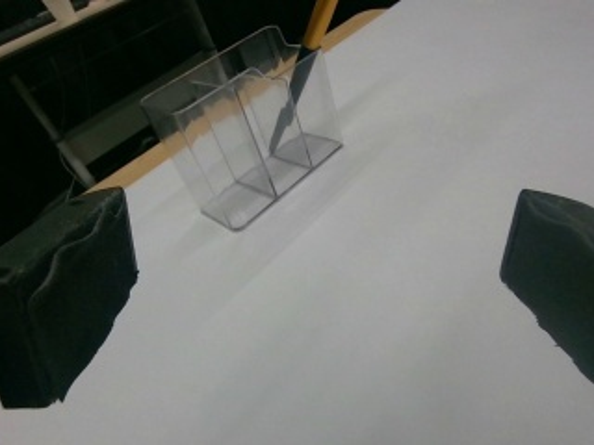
What depth does the camera see the point at (101, 99) at?
A. 0.8 m
B. 1.7 m
B
Say which is nearer to the lens: the point at (130, 123) or the point at (173, 84).
A. the point at (130, 123)
B. the point at (173, 84)
B
The point at (208, 63) is how far from the camera?
A. 0.3 m
B. 0.2 m
A
Find the real distance, not the image one, between the point at (173, 84) and the point at (130, 123).
A. 1.6 m
B. 0.7 m
A
how far between the point at (117, 43) and the point at (464, 171)
A. 0.4 m
B. 1.7 m
C. 0.2 m
D. 0.8 m
B
Looking at this photo, is the point at (464, 171) or the point at (103, 145) farther from where the picture was taken?
A. the point at (464, 171)
B. the point at (103, 145)
B
Give an estimate of the distance between the point at (208, 63) and the point at (103, 145).
A. 1.6 m
B. 1.0 m
A
